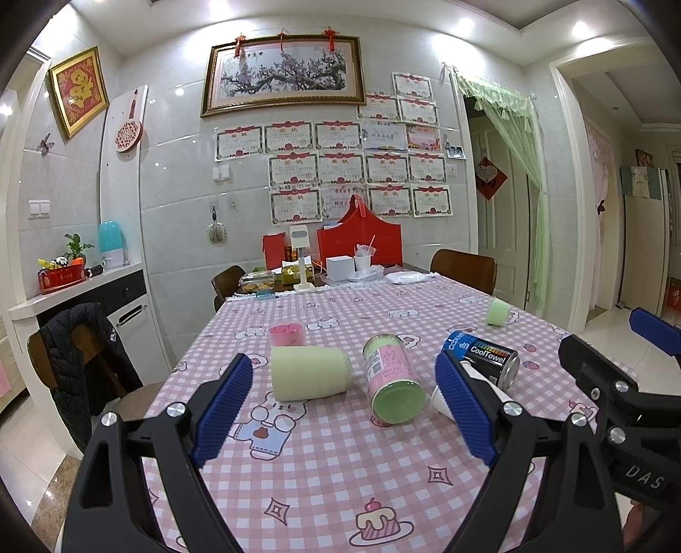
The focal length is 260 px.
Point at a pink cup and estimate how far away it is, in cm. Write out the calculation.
Location: (292, 333)
Edge pixels: (269, 334), (304, 334)
Size in pixels = 304 − 269 = 35 px
True size ≈ 6.0 cm
Depth = focal length × true size / size in pixels = 260 × 6.0 / 35 = 44.6 cm
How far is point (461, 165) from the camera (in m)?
1.499
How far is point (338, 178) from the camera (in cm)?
138.5
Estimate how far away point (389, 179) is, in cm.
143.8
